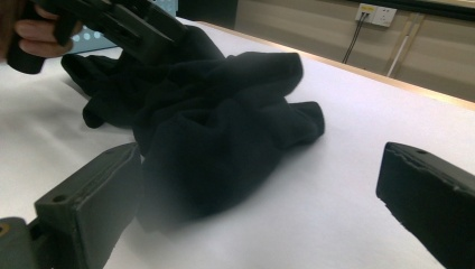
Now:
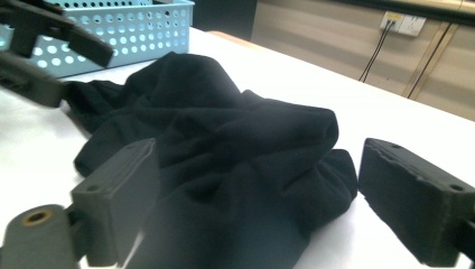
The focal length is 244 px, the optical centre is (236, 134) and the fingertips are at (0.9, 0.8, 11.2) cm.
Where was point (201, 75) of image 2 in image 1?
[189, 42]
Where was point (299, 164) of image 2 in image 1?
[271, 92]
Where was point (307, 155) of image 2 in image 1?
[277, 86]
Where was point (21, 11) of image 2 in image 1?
out of view
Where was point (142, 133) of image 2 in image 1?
[140, 88]
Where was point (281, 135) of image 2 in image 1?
[255, 74]
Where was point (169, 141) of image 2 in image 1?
[165, 89]
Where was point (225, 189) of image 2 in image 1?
[213, 115]
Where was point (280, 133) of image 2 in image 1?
[254, 73]
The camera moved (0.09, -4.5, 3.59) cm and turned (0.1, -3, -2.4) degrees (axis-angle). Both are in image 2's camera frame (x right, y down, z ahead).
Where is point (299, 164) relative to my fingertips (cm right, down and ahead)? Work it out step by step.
Match in image 1: (271, 92)
Lens distortion: small
Without the rotation = (271, 92) rotated by (-0.1, 3, 2.4) degrees = (286, 94)
Parallax in y = 94 - 164 = -70 px
Pixels from centre = 94 - 134 = -40 px
Depth = (focal length * move down - pixels from centre * move ahead) / parallax = (244 * (-4.5) - (-40) * 3.59) / (-70) = (-1098 - (-143.6)) / (-70) = -954.4 / (-70) = 13.6 cm
Right of the camera = (x - centre x) * depth / focal length = (299 - 236) * 13.6 / 244 = 3.5 cm
Down from the camera = (y - centre y) * depth / focal length = (164 - 134) * 13.6 / 244 = 1.7 cm
From the fingertips = (right, down, depth) - fingertips = (3.5, 1.7, 13.6) - (0.9, 0.8, 11.2) = (2.6, 0.9, 2.4) cm
If I closed now, would that point be between the fingertips? no
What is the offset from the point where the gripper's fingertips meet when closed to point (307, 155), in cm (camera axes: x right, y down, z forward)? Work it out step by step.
Match in image 1: (277, 86)
Lens distortion: small
Without the rotation = (277, 86) rotated by (-0.1, 3, 2.4) degrees = (292, 88)
Parallax in y = 88 - 155 = -67 px
Pixels from centre = 88 - 134 = -46 px
Depth = (focal length * move down - pixels from centre * move ahead) / parallax = (244 * (-4.5) - (-46) * 3.59) / (-67) = (-1098 - (-165.14)) / (-67) = -932.86 / (-67) = 13.9 cm
Right of the camera = (x - centre x) * depth / focal length = (307 - 236) * 13.9 / 244 = 4.0 cm
Down from the camera = (y - centre y) * depth / focal length = (155 - 134) * 13.9 / 244 = 1.2 cm
From the fingertips = (right, down, depth) - fingertips = (4.0, 1.2, 13.9) - (0.9, 0.8, 11.2) = (3.1, 0.4, 2.7) cm
If I closed now, would that point be between the fingertips? no
